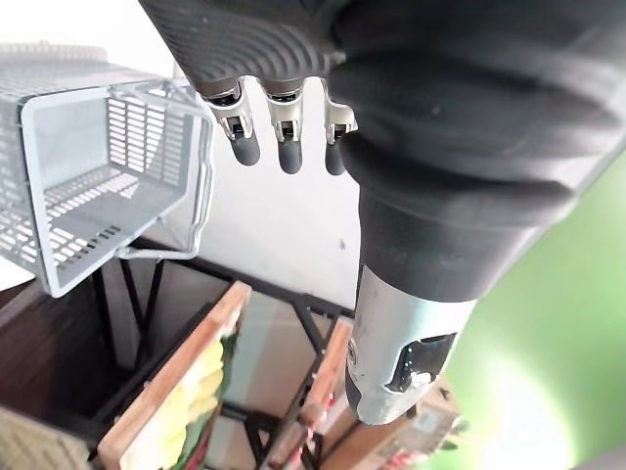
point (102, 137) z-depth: 59.2 centimeters
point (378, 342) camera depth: 10.0 centimeters
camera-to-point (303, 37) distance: 7.4 centimeters
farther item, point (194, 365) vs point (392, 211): Point (194, 365)
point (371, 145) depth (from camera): 7.4 centimeters
